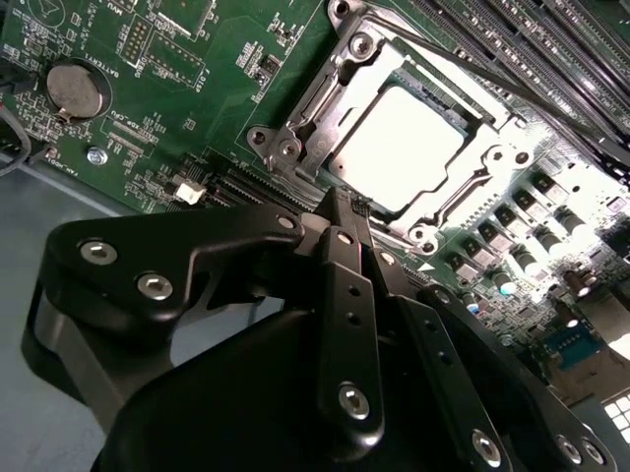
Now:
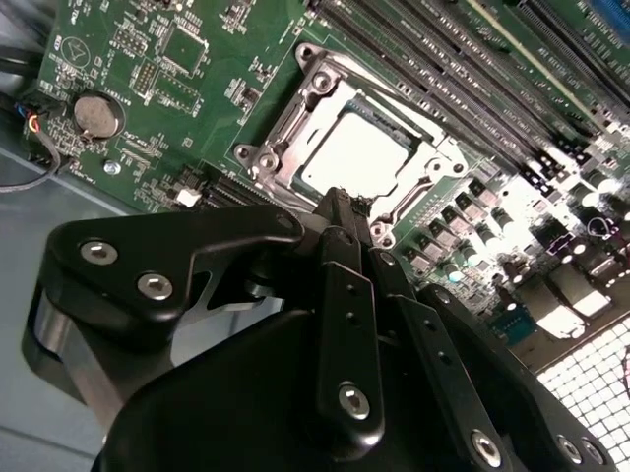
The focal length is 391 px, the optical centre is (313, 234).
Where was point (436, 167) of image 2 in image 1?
[496, 156]
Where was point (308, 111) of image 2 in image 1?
[342, 84]
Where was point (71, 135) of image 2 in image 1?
[45, 115]
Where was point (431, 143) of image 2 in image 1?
[492, 125]
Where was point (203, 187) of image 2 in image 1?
[208, 180]
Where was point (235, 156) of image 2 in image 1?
[248, 142]
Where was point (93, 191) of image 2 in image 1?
[74, 184]
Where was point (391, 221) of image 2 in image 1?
[435, 223]
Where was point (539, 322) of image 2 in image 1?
[612, 344]
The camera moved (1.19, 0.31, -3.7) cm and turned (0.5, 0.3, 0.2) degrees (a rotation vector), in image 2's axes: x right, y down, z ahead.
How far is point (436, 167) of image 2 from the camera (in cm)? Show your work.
In image 1: (496, 156)
Lens distortion: small
Without the rotation = (496, 156) rotated by (-0.5, -0.3, -0.2) degrees = (493, 159)
Parallax in x = 493 - 436 = 57 px
Pixels from centre = 493 - 313 = 180 px
Depth = (focal length * move right - pixels from centre * move ahead) / parallax = (391 * 1.19 - 180 * (-3.7)) / 57 = (465.29 - (-666)) / 57 = 1131.29 / 57 = 19.8 cm
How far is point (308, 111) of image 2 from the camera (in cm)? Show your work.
In image 1: (342, 84)
Lens distortion: small
Without the rotation = (342, 84) rotated by (-0.5, -0.3, -0.2) degrees = (339, 88)
Parallax in x = 339 - 308 = 31 px
Pixels from centre = 339 - 313 = 26 px
Depth = (focal length * move right - pixels from centre * move ahead) / parallax = (391 * 1.19 - 26 * (-3.7)) / 31 = (465.29 - (-96.2)) / 31 = 561.49 / 31 = 18.1 cm
